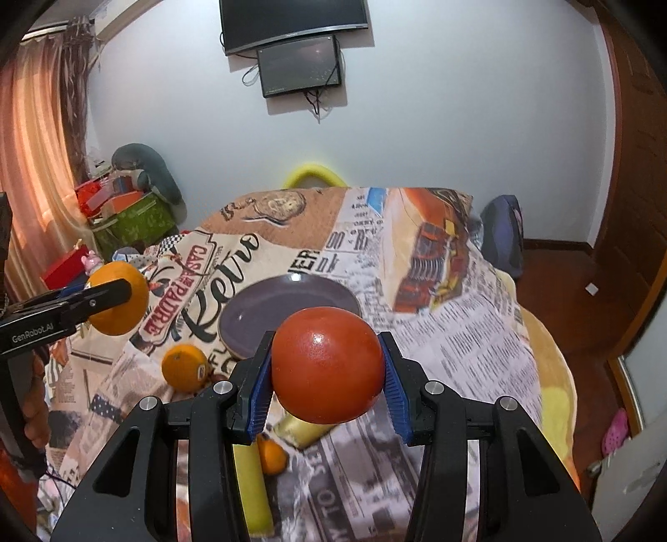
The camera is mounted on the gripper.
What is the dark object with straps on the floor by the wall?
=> It is a backpack.
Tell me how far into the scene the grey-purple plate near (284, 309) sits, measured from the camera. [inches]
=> Depth: 14.6 inches.
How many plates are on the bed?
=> One
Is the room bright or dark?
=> Fairly bright
